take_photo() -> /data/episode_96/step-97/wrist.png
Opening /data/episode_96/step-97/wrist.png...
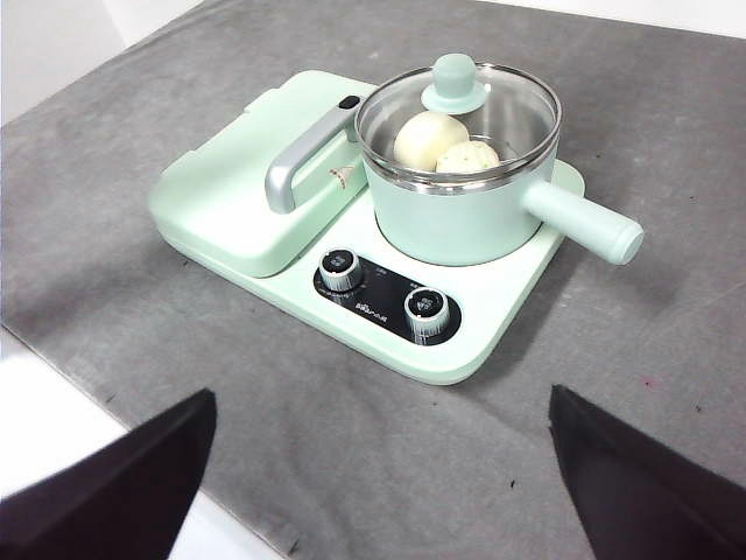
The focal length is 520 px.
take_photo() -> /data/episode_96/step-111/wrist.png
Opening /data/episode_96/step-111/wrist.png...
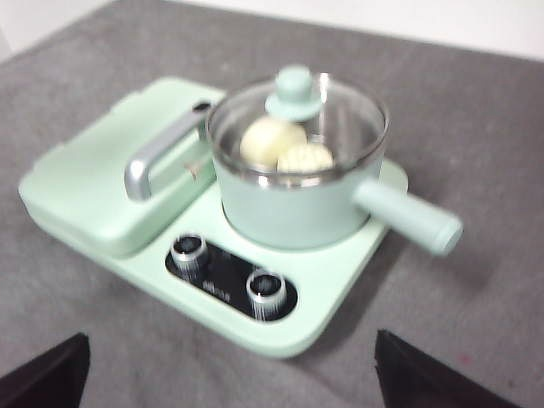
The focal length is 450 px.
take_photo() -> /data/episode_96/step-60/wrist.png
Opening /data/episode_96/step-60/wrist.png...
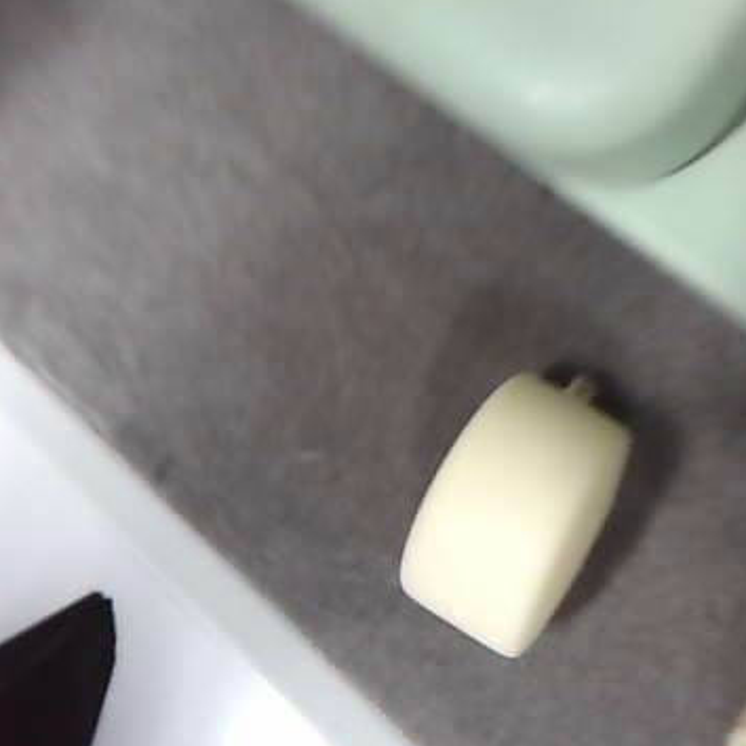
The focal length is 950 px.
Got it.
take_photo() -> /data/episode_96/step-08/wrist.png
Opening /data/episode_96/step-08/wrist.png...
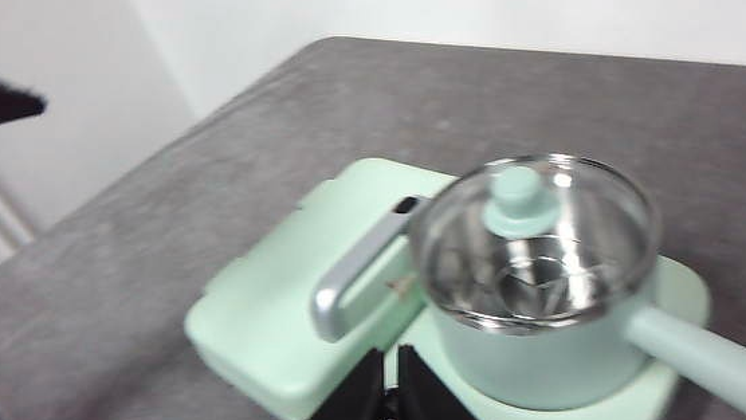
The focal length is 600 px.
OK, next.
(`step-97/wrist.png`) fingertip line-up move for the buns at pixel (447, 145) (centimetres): 5.2 right; 1.8 up
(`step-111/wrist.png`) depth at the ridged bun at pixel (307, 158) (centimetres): 39.6
